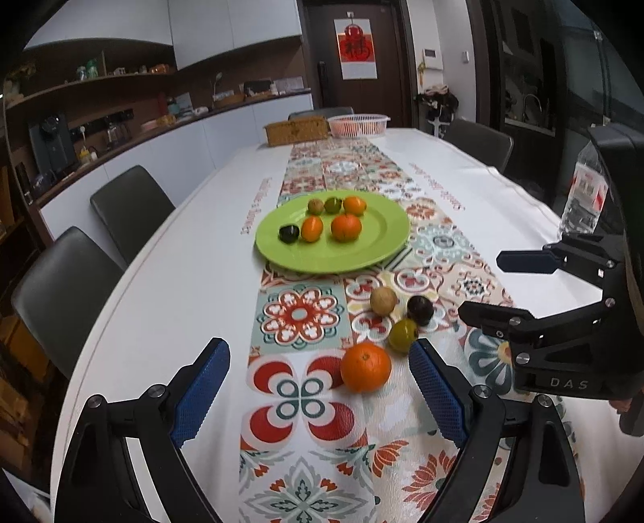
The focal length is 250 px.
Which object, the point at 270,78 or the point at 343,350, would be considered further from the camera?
the point at 270,78

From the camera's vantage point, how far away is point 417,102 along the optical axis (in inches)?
68.85

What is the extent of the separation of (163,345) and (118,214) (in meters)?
0.83

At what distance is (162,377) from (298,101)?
6.455 feet

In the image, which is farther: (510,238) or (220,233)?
(220,233)

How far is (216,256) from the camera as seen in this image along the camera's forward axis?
0.36 metres

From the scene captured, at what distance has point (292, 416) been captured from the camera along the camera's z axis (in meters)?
0.17

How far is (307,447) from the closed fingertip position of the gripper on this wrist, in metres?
0.10

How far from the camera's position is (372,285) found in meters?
0.27

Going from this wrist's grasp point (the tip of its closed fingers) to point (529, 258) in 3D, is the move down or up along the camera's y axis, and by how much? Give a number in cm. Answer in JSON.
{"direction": "up", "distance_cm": 4.6}

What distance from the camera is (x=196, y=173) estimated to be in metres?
1.48

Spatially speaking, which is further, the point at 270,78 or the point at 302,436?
the point at 270,78

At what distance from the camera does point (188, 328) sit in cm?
25.6

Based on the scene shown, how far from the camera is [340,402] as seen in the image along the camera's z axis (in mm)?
178

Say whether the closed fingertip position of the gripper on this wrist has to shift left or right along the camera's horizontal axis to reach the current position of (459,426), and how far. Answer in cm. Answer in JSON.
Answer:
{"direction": "right", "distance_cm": 4.5}

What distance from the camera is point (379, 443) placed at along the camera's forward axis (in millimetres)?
147

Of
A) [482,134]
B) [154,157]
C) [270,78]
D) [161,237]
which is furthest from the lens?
[270,78]

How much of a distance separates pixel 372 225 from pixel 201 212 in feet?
1.27

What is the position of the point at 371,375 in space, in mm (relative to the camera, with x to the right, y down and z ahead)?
(38, 74, 166)

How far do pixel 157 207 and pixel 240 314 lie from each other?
0.97 meters

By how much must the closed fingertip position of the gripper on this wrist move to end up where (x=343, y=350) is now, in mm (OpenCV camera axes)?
(22, 35, 84)

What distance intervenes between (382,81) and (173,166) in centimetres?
197.4

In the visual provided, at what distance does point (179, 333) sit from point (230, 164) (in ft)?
2.49

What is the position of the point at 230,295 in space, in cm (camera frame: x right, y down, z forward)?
(-10.9, 2.7, 29.0)

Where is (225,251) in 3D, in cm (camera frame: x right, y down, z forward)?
(-14.6, -3.4, 36.5)

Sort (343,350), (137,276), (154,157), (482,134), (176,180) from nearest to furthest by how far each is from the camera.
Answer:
(343,350) < (137,276) < (482,134) < (154,157) < (176,180)

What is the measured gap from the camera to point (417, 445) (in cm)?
14.0
